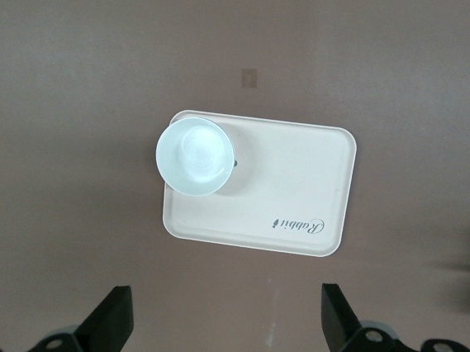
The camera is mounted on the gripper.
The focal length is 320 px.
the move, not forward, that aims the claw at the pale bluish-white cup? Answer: 7.8 cm left, then 4.9 cm up.
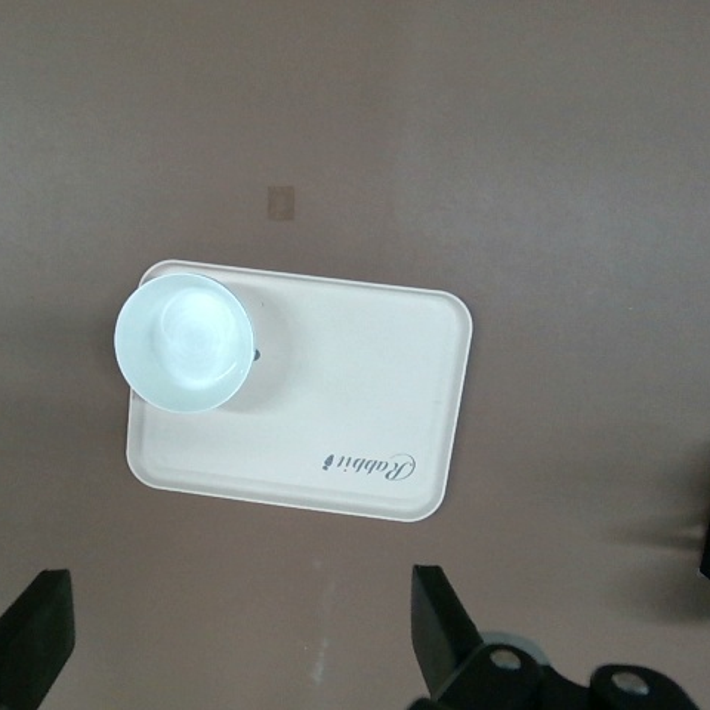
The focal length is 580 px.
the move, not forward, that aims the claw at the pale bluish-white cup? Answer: 7.8 cm left, then 3.9 cm up.
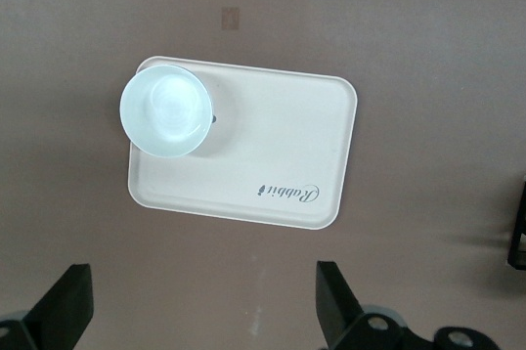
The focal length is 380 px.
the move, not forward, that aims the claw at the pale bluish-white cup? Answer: 7.8 cm left, then 4.6 cm up.
